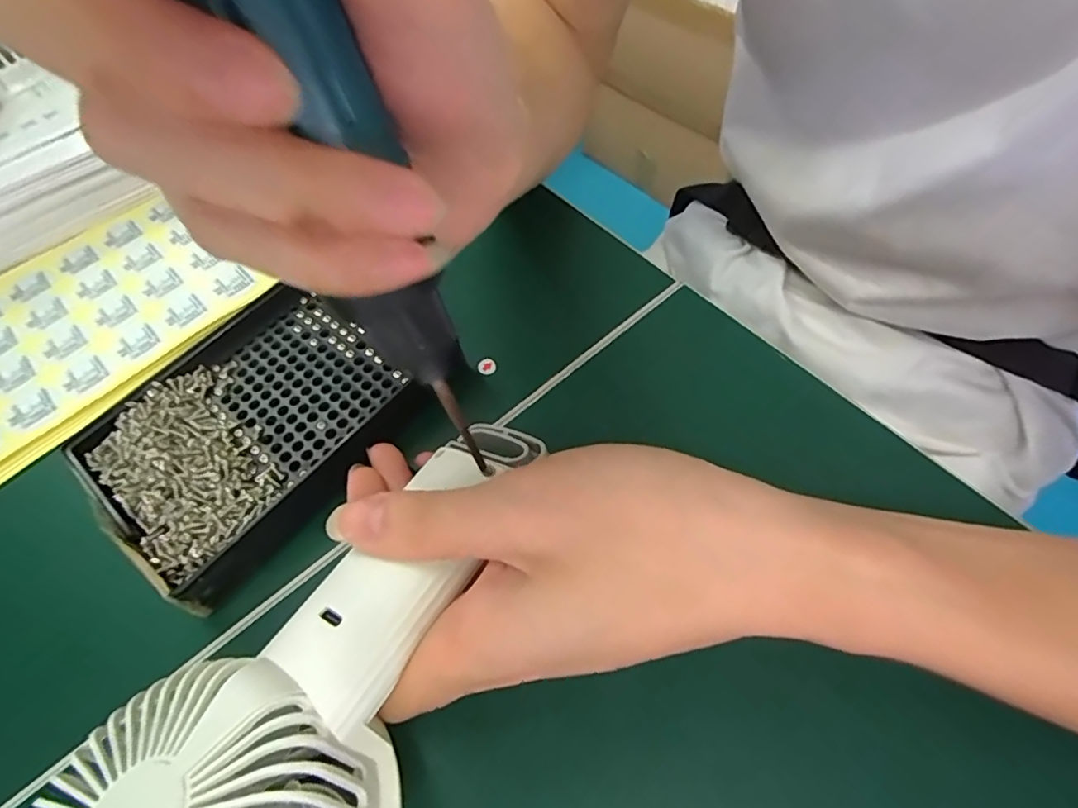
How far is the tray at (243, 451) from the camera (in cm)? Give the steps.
Endpoints: (123, 553), (359, 329)
Real size ≈ 13.5 cm
Apparent size = √((359 - 123)² + (553 - 329)²) = 325 px
Focal length ≈ 560 px
Depth = focal length × real size / apparent size = 560 × 13.5 / 325 = 23.3 cm
